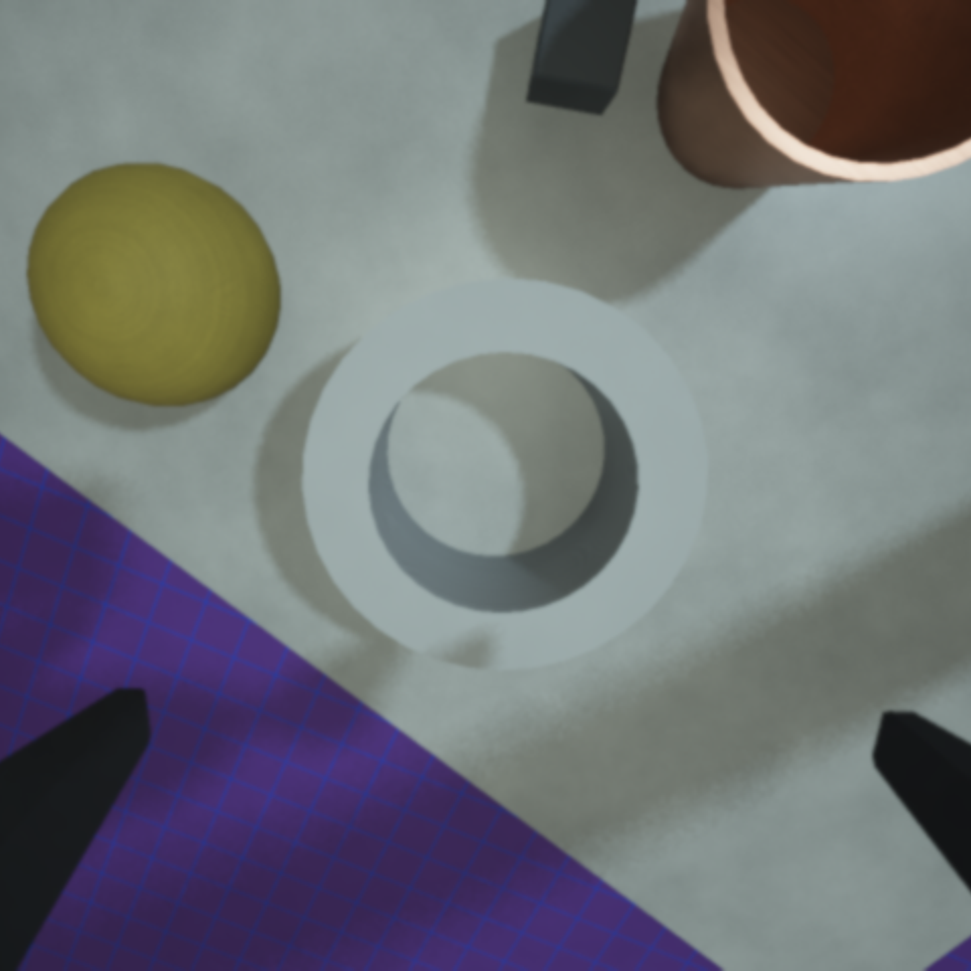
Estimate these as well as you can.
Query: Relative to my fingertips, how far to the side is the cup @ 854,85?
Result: right 0.105 m
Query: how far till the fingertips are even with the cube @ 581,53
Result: 0.122 m
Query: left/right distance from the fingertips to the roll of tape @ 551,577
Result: right 0.023 m
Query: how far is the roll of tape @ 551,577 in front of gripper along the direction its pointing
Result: 0.109 m
